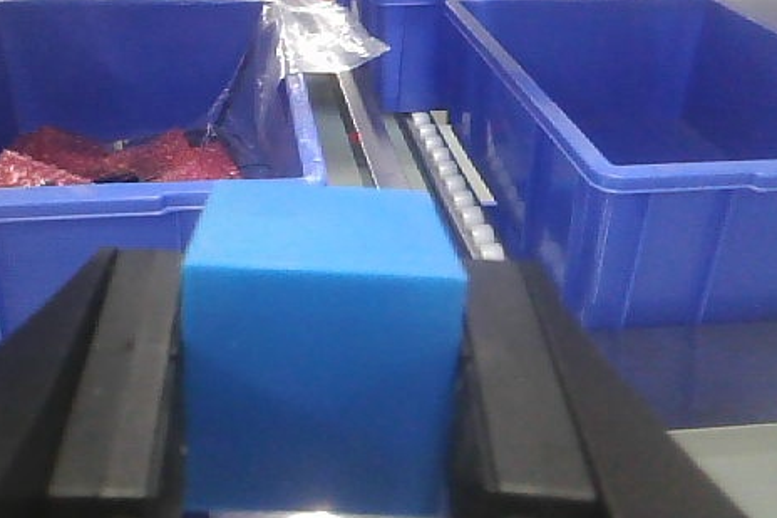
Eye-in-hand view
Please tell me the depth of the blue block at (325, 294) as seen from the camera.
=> about 9.4 centimetres
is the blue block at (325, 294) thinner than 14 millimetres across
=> no
